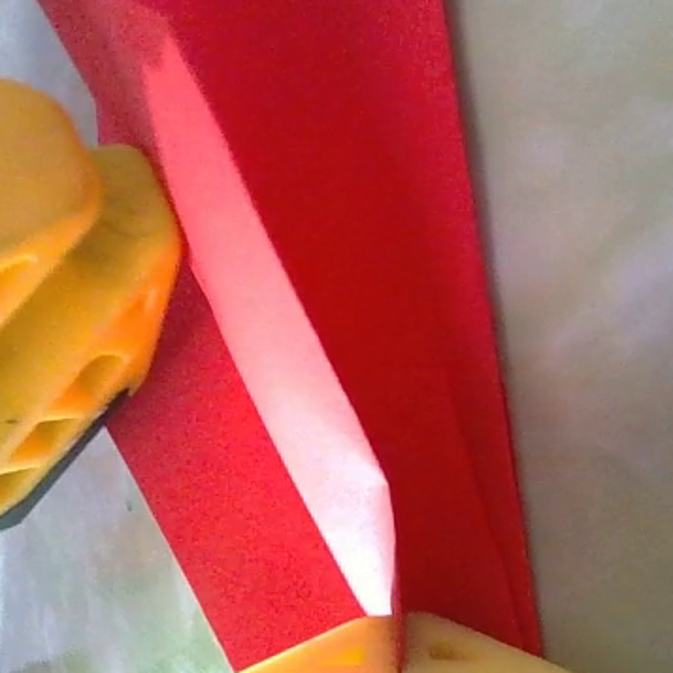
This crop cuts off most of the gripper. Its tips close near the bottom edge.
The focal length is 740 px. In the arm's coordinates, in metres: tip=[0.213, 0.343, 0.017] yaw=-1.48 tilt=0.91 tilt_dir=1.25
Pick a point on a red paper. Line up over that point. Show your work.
Red paper: at (262, 49)
Going straight down, the gripper lands at: (430, 636)
Error right in the image ≈ -0.017 m
Error up in the image ≈ 0.077 m
Image right, in the arm's axes = (cos(yaw), sin(yaw)) = (cos(-1.48), sin(-1.48)) = (0.091, -0.996)
Image up, in the arm's axes = (-sin(yaw), cos(yaw)) = (0.996, 0.091)
Move = error right × image right + error up × image up = -0.017 × (0.091, -0.996) + 0.077 × (0.996, 0.091) = (0.075, 0.024) m
New position = tip + move = (0.213, 0.343) + (0.075, 0.024) = (0.288, 0.367) m
Distance to move = √(0.075² + 0.024²) = 0.079 m
Already lined up (within 0.02 m)? 0.079 ≥ 0.02, so no
